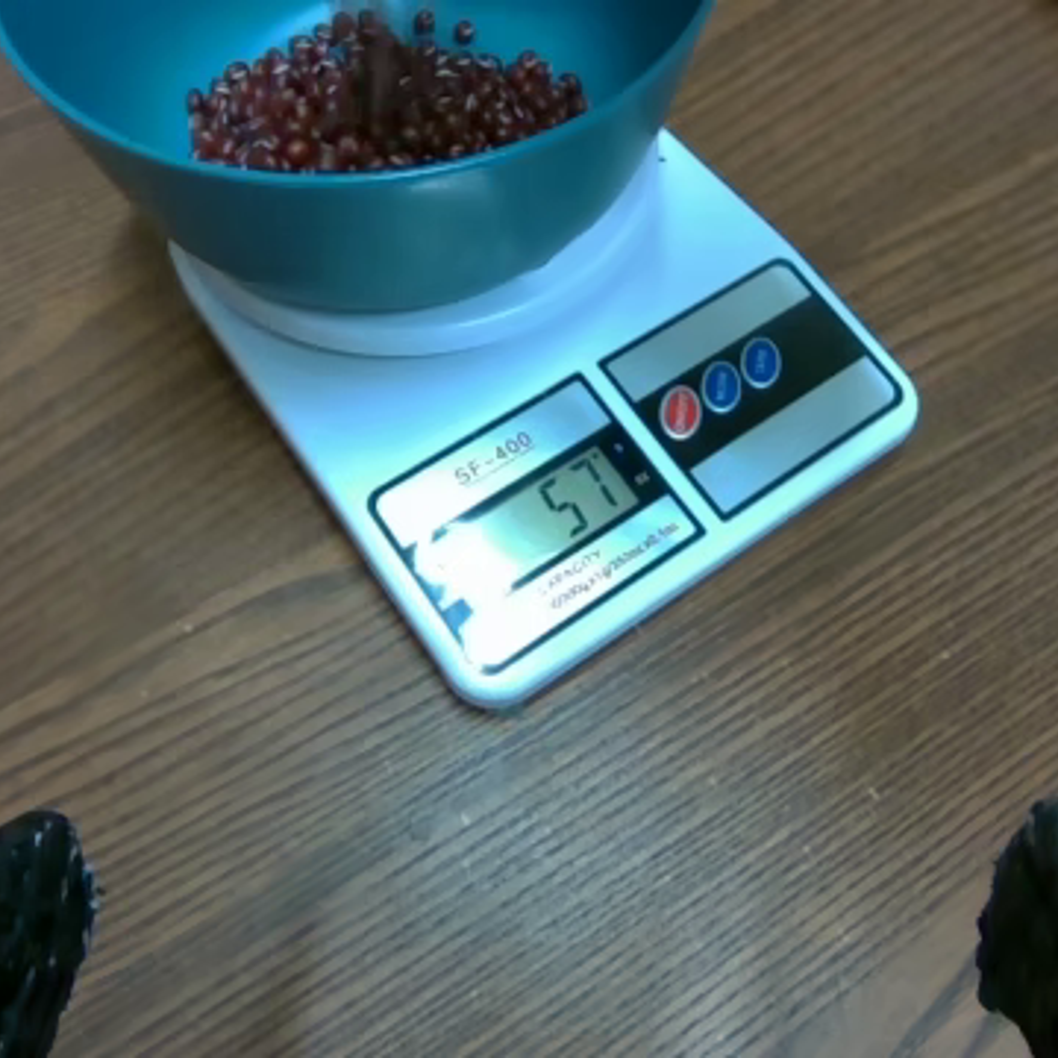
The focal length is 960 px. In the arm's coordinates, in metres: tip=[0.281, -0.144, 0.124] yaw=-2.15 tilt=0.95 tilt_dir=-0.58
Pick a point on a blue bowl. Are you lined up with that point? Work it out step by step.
Blue bowl: at (339, 239)
Going straight down, the gripper lands at: (543, 965)
Gap right in the picture ≈ -0.043 m
Gap up in the picture ≈ 0.128 m
Picture right, in the arm's axes = (cos(yaw), sin(yaw)) = (cos(-2.15), sin(-2.15)) = (-0.547, -0.837)
Picture up, in the arm's axes = (-sin(yaw), cos(yaw)) = (0.837, -0.547)
Move = gap right * picture right + gap up * picture up = -0.043 * (-0.547, -0.837) + 0.128 * (0.837, -0.547) = (0.131, -0.034) m
Goal = tip + move = (0.281, -0.144) + (0.131, -0.034) = (0.412, -0.178) m
Distance to move = sqrt(0.131^2 + (-0.034)^2) = 0.135 m
Lined up (within 0.02 m)? 0.135 >= 0.02, so no
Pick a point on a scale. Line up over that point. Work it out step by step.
Scale: at (562, 436)
Going straight down, the gripper lands at: (543, 965)
Gap right in the picture ≈ 0.003 m
Gap up in the picture ≈ 0.125 m
Picture right, in the arm's axes = (cos(yaw), sin(yaw)) = (cos(-2.15), sin(-2.15)) = (-0.547, -0.837)
Picture up, in the arm's axes = (-sin(yaw), cos(yaw)) = (0.837, -0.547)
Move = gap right * picture right + gap up * picture up = 0.003 * (-0.547, -0.837) + 0.125 * (0.837, -0.547) = (0.103, -0.071) m
Goal = tip + move = (0.281, -0.144) + (0.103, -0.071) = (0.384, -0.215) m
Distance to move = sqrt(0.103^2 + (-0.071)^2) = 0.125 m
Lined up already (within 0.02 m)? 0.125 >= 0.02, so no
